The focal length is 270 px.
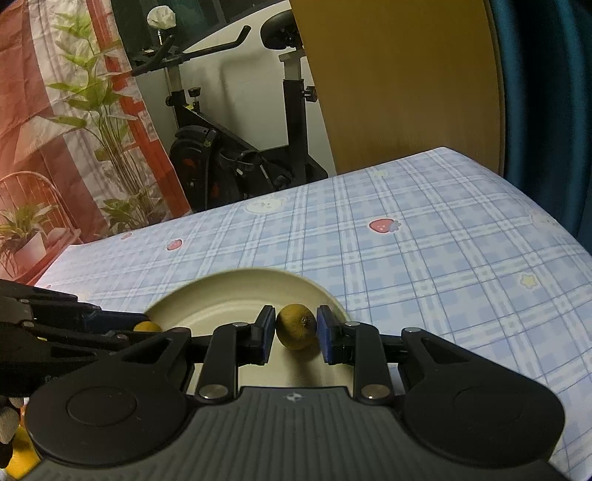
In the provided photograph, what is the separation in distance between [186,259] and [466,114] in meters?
0.447

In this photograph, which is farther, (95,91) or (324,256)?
(95,91)

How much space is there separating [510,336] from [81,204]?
3.820 ft

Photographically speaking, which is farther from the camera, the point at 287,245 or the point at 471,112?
the point at 471,112

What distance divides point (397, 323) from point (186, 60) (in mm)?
1257

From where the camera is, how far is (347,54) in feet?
1.179

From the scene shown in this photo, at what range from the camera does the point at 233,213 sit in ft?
1.261

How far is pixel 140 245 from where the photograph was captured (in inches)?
15.49

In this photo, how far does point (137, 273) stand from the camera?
32.4 centimetres

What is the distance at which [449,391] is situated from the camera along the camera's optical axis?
2.00 inches

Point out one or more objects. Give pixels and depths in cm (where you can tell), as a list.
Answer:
- wooden board (400, 81): 35.1 cm
- greenish-yellow fruit (297, 326): 13.5 cm
- exercise bike (237, 148)

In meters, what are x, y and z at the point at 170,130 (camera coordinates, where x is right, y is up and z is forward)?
(-0.635, 0.589, 1.268)

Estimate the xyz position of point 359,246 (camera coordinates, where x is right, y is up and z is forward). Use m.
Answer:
(0.062, -0.003, 0.252)

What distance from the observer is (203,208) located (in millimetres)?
1328

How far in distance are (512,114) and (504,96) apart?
0.030 metres

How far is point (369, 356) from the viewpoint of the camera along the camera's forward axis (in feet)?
0.241

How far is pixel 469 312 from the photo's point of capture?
0.160 metres

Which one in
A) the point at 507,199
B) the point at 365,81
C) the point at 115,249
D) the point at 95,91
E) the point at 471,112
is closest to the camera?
the point at 507,199
